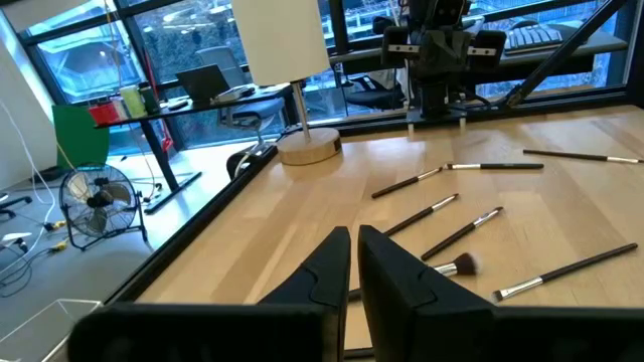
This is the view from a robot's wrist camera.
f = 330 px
Operator: How big is the gap between the gripper tips and the makeup brush near (501,295)?
A) 24.2 centimeters B) 15.6 centimeters C) 10.0 centimeters
Robot: A
Operator: What is the two-direction offset between the gripper axis and the black handle near (550,276)?
A) right 19.3 centimeters, down 12.2 centimeters B) left 19.3 centimeters, up 12.2 centimeters C) right 19.3 centimeters, up 12.2 centimeters D) left 19.3 centimeters, down 12.2 centimeters
Robot: A
Operator: How far ahead of the fingertips, in the direction they point, is the black handle near (550,276)?
A) 15.0 centimeters B) 31.2 centimeters
Robot: A
